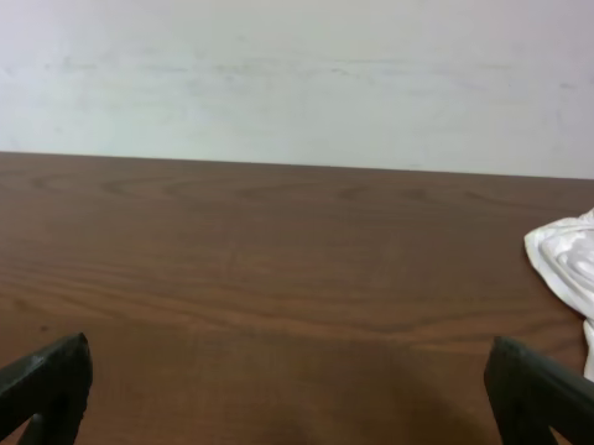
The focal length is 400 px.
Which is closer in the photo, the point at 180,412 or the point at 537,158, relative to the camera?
the point at 180,412

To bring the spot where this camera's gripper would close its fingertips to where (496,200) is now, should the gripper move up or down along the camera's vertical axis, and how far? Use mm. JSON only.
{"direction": "up", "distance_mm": 62}

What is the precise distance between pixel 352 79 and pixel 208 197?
0.248 m

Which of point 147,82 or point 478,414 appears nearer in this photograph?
point 478,414

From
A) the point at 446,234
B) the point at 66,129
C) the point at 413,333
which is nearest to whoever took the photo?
the point at 413,333

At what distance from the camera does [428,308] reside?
351 mm

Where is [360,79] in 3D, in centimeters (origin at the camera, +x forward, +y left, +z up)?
(53.9, -8.5, 19.2)

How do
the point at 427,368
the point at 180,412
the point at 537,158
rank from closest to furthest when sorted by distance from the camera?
the point at 180,412 < the point at 427,368 < the point at 537,158

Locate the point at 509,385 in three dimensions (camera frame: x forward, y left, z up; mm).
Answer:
(87, -46, -35)

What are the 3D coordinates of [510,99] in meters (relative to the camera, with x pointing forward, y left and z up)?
(0.531, -0.281, 0.162)

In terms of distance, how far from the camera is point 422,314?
345 millimetres

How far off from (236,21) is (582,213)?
1.641ft

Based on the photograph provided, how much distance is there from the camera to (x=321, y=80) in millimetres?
547

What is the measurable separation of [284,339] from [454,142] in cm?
39.8

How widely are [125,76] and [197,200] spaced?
0.237 meters

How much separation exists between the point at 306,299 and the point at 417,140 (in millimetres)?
326

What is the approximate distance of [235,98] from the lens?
574mm

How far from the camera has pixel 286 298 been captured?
357 millimetres

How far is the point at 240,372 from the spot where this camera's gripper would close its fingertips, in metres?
0.211

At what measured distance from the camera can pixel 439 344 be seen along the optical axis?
1.039 feet

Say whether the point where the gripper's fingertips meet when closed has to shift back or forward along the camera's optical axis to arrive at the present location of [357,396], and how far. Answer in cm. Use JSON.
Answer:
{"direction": "forward", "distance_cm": 18.1}

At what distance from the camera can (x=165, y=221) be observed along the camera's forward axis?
0.466 metres

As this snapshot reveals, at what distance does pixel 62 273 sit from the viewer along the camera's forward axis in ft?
1.244

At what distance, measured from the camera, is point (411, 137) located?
571 mm

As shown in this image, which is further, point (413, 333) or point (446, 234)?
point (446, 234)

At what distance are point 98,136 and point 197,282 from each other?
0.397 meters

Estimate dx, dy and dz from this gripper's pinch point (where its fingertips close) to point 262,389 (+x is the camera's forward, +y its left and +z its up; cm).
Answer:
(18.3, 2.1, -8.2)
